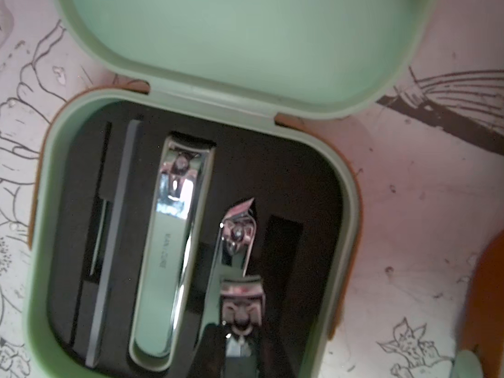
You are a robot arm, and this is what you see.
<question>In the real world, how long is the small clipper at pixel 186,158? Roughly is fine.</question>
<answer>3 inches.</answer>
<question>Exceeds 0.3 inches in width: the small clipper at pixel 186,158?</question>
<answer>Yes.</answer>
